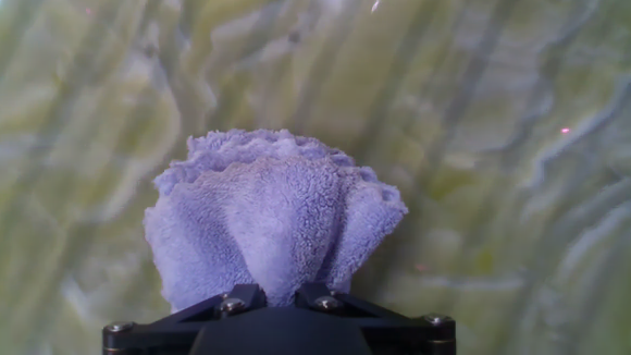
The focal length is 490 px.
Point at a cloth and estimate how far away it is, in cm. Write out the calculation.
Pixel: (272, 217)
Opposite edges: (144, 224), (405, 209)
Size in pixels = √((405 - 144)² + (224 - 209)²) = 261 px
True size ≈ 10.3 cm
Depth = focal length · true size / size in pixels = 490 · 10.3 / 261 = 19.3 cm
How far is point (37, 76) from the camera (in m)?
0.27
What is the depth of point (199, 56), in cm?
27.7
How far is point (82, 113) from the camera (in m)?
0.27
